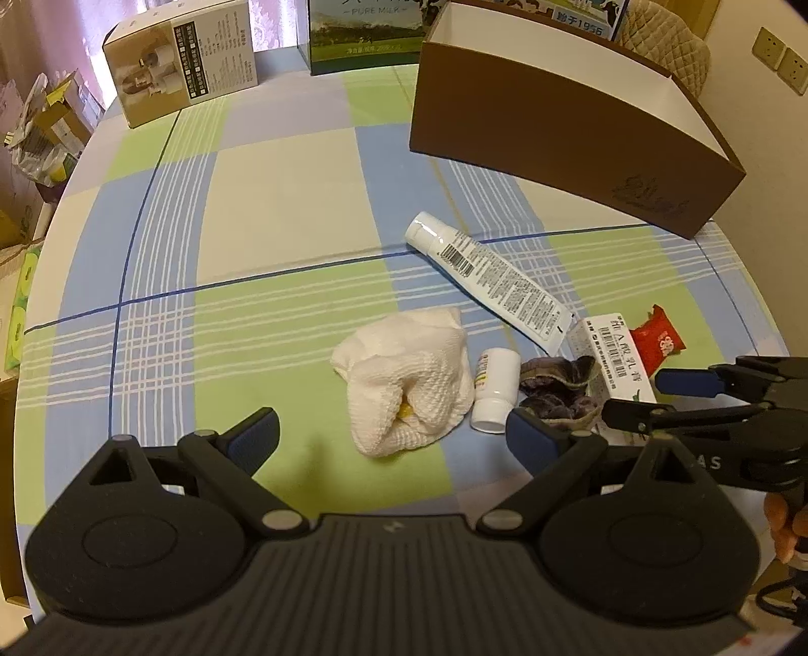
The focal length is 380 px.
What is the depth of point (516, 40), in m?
0.387
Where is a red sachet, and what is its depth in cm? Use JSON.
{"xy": [657, 338], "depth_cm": 23.9}
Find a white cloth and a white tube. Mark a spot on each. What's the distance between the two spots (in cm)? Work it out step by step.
White cloth: pixel (405, 370), depth ≈ 17.7 cm
White tube: pixel (475, 267), depth ≈ 26.5 cm
Gap across the image ≈ 8.1 cm
Depth gap = 26.5 − 17.7 = 8.8 cm
Straight-line distance = √(gap across the image² + depth gap²) = √(8.1² + 8.8²) = 12.0 cm
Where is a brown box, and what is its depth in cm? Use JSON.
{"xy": [520, 94], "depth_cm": 25.9}
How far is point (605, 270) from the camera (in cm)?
29.4
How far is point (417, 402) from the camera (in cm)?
18.4
